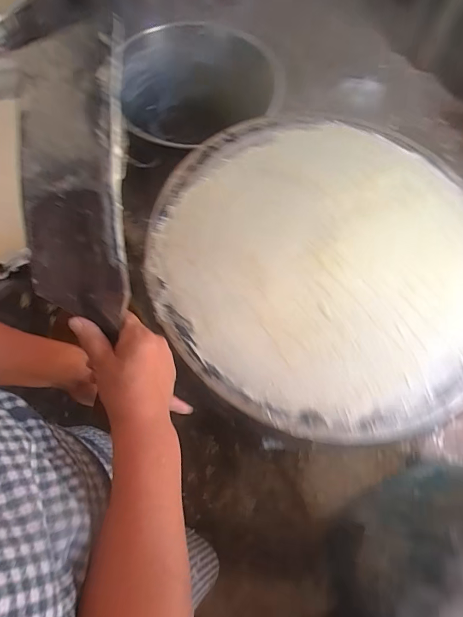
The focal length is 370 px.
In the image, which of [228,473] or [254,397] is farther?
[228,473]

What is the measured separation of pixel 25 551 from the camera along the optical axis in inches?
7.70

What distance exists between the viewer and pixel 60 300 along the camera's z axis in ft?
1.10

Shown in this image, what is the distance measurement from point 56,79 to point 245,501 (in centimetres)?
117.0

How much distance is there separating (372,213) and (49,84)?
21.00 inches

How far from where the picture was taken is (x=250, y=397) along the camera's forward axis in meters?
0.55

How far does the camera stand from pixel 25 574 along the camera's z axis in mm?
186

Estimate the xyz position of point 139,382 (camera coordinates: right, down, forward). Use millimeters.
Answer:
(-77, 62, 308)

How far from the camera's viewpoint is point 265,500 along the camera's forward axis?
1.13 meters

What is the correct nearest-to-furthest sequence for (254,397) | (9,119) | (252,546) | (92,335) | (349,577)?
(92,335) < (254,397) < (9,119) < (349,577) < (252,546)

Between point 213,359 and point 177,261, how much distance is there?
7.10 inches

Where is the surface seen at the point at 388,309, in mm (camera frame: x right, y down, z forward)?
(257, 2, 602)

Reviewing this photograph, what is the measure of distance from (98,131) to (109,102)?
0.076 feet

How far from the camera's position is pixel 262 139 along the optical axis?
28.41 inches

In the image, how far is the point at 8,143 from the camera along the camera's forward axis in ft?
2.83

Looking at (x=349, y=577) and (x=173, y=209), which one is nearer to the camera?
(x=173, y=209)

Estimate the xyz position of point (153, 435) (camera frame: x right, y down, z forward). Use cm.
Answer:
(-6.2, 10.1, 29.3)

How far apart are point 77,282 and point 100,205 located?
0.07 meters

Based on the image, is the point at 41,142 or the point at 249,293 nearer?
the point at 41,142

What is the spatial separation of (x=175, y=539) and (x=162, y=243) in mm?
478

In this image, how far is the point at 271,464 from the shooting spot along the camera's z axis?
3.767ft

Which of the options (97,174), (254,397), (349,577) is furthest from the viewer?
(349,577)

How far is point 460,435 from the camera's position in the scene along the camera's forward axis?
126.8 cm
